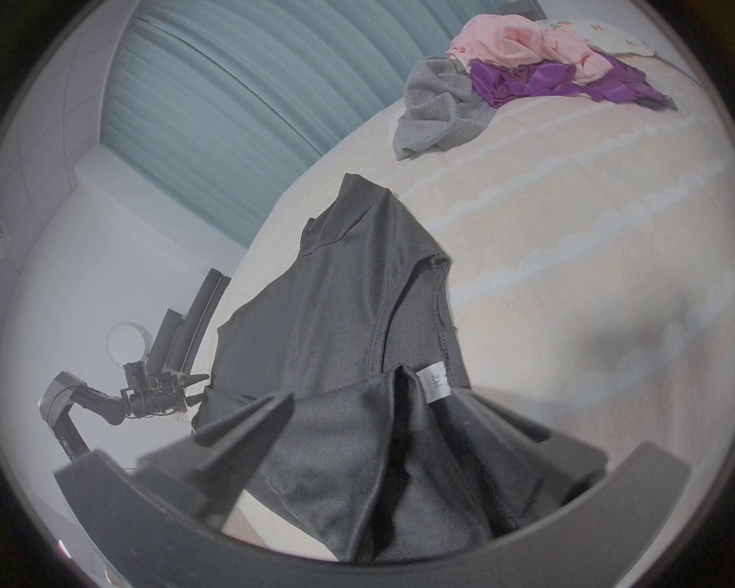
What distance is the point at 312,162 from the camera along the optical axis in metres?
1.348

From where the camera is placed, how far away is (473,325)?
110 mm

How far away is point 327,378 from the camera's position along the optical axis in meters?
0.156

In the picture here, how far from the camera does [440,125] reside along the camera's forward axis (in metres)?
0.202

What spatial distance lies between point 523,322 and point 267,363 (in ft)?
0.890

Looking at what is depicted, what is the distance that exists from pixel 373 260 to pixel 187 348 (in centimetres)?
233.5

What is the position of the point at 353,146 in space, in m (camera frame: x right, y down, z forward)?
(-0.046, -0.519, 0.597)

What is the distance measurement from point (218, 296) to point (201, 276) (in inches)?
12.75

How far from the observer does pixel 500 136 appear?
167 mm

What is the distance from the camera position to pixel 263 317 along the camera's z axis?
31.3cm

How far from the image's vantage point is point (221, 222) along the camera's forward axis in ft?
6.084

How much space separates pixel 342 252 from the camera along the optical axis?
0.238 meters

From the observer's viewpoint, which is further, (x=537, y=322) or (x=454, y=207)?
(x=454, y=207)

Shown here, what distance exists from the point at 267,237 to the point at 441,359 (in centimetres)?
77.2

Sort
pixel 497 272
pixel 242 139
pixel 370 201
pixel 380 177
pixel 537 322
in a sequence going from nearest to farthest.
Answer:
pixel 537 322 < pixel 497 272 < pixel 370 201 < pixel 380 177 < pixel 242 139

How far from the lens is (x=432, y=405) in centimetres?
10.1

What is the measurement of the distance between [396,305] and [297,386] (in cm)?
12.3

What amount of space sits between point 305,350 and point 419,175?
9.72 inches

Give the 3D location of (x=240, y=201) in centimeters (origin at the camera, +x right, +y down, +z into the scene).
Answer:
(-124.3, -91.4, 163.9)

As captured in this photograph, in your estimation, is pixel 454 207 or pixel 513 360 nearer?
pixel 513 360

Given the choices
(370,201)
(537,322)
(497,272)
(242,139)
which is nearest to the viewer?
(537,322)

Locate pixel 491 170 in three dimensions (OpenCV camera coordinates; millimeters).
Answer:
(120, -119, 154)

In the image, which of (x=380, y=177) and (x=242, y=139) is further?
(x=242, y=139)
